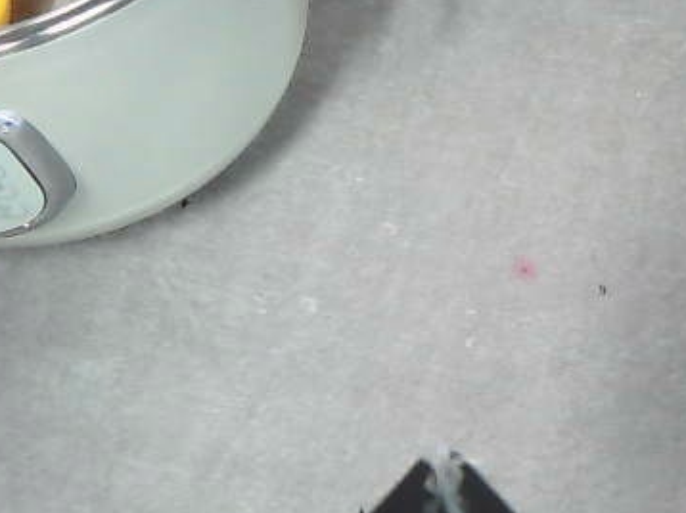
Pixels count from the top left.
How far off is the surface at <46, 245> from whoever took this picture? 16.1 inches
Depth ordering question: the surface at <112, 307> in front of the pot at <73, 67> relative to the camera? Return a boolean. False
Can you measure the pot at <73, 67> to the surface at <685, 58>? 12.0 inches
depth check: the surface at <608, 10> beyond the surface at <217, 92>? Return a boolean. True
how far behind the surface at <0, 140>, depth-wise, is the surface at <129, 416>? 2.5 inches
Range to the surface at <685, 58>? 17.5 inches
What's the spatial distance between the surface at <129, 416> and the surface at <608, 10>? 12.5 inches
